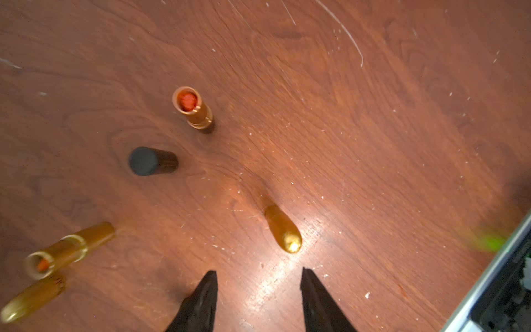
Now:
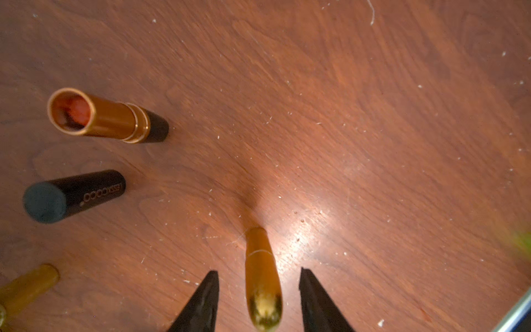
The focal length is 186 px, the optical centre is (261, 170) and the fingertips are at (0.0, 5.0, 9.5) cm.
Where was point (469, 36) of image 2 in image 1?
[427, 81]
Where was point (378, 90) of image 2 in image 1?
[365, 110]
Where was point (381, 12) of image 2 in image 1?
[367, 59]
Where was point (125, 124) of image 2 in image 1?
[201, 115]
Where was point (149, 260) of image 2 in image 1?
[188, 226]
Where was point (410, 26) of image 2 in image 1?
[387, 70]
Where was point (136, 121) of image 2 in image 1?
[207, 113]
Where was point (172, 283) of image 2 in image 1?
[203, 247]
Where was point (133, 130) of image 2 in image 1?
[203, 120]
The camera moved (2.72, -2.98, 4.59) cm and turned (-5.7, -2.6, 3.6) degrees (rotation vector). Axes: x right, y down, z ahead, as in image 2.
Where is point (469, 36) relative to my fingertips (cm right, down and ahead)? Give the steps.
In image 1: (427, 81)
Lens distortion: small
Without the rotation = (427, 81) rotated by (5.7, 2.6, -3.6) degrees = (446, 40)
Parallax in x = 446 - 469 = -23 px
Pixels from centre = 446 - 261 = 185 px
Depth = (focal length * move right - pixels from centre * move ahead) / parallax = (186 * 2.72 - 185 * 4.59) / (-23) = (505.92 - 849.15) / (-23) = -343.23 / (-23) = 14.9 cm
Right of the camera ≈ 16.6 cm
Down from the camera ≈ -10.0 cm
Offset = (right, down, depth) - fingertips = (16.6, -10.0, 14.9) - (0.0, 5.0, 9.5) = (16.6, -15.0, 5.4) cm
Is that point where the fingertips would close? no
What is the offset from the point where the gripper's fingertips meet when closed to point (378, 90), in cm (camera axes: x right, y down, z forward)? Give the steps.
In image 1: (365, 110)
Lens distortion: small
Without the rotation = (365, 110) rotated by (5.7, 2.6, -3.6) degrees = (376, 80)
Parallax in y = 80 - 90 = -10 px
Pixels from centre = 80 - 170 = -90 px
Depth = (focal length * move down - pixels from centre * move ahead) / parallax = (186 * (-2.98) - (-90) * 4.59) / (-10) = (-554.28 - (-413.1)) / (-10) = -141.18 / (-10) = 14.1 cm
Right of the camera ≈ 8.9 cm
Down from the camera ≈ -5.7 cm
Offset = (right, down, depth) - fingertips = (8.9, -5.7, 14.1) - (0.0, 5.0, 9.5) = (8.9, -10.7, 4.6) cm
Is that point where the fingertips would close? no
